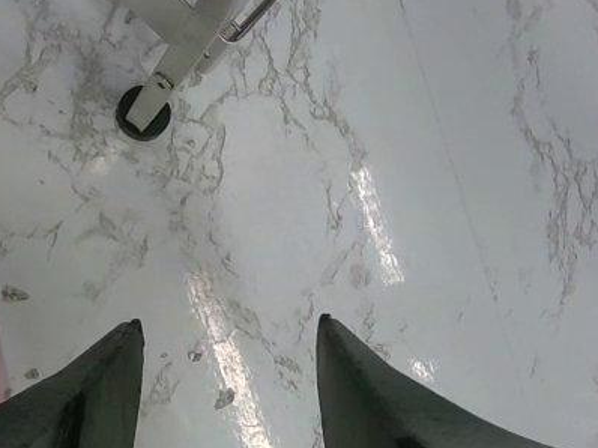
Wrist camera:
Input: how far r the fingers from the dish rack at (x=200, y=29)
Give it in cm.
Output: approx 8.5 cm
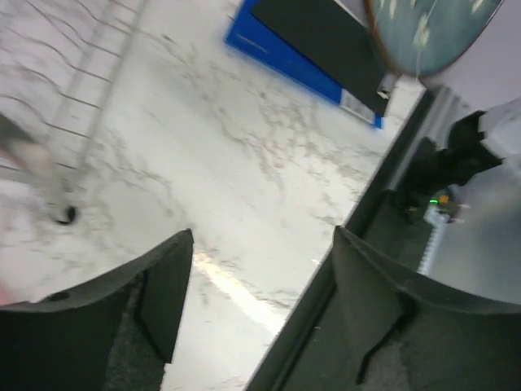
Input: how far r the fingers from the dish rack at (x=63, y=48)
Give it in cm.
Output: approx 41.0 cm
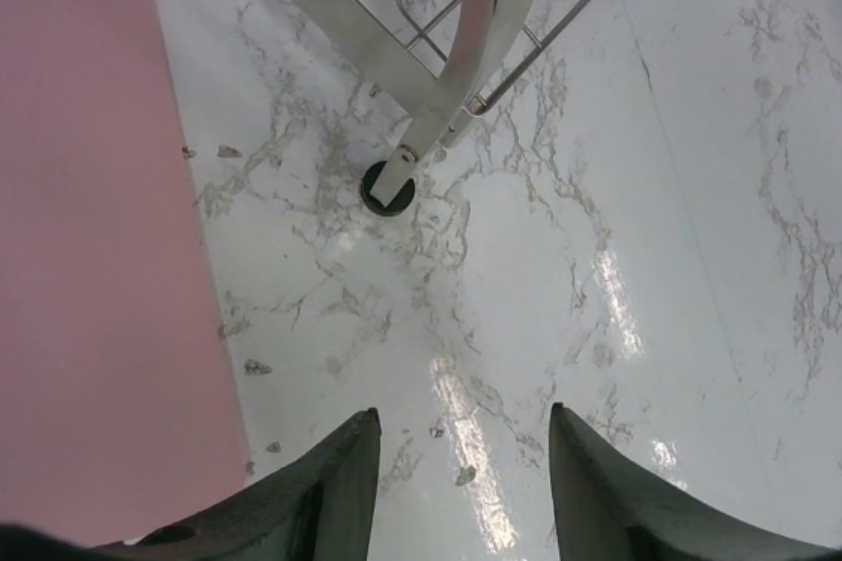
Input: how far r the fingers from the pink cutting board at (x=110, y=433)
Give it in cm.
Output: approx 14.9 cm
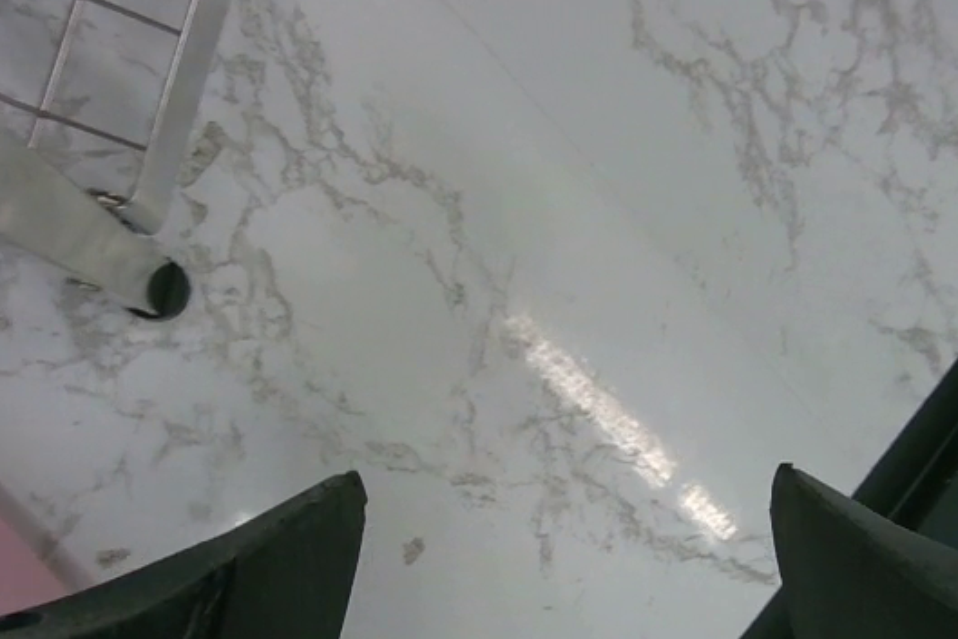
Input: how far r the fingers from the rack leg at (x=31, y=205)
Give it in cm.
Output: approx 12.4 cm
